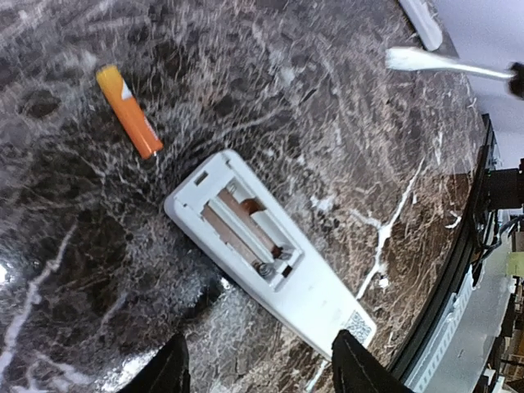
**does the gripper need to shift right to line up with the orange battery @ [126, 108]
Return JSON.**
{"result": false}

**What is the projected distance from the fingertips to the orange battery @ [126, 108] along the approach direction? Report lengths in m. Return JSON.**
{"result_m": 0.045}

